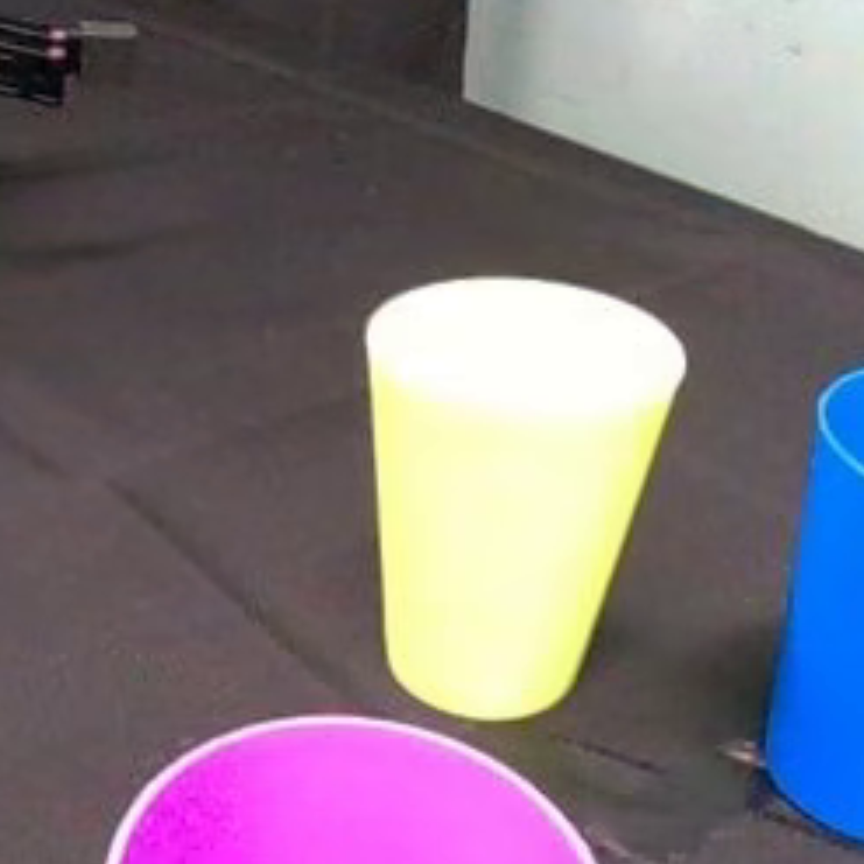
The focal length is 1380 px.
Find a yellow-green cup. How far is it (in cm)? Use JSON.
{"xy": [477, 445], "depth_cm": 26.1}
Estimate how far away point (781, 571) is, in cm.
36.1
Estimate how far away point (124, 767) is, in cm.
29.4
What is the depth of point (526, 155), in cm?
63.2
